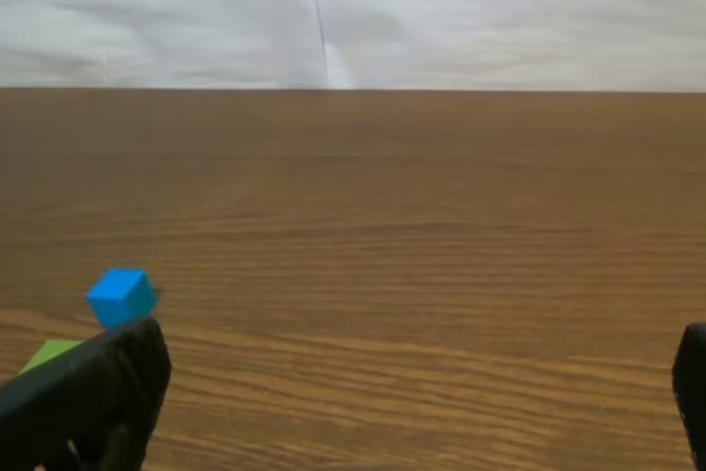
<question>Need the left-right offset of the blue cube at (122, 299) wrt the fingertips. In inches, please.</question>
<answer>About 7.4in left.</answer>
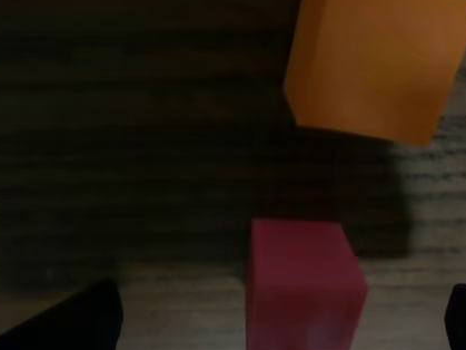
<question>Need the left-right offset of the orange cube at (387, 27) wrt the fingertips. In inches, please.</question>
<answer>About 0.7in right.</answer>
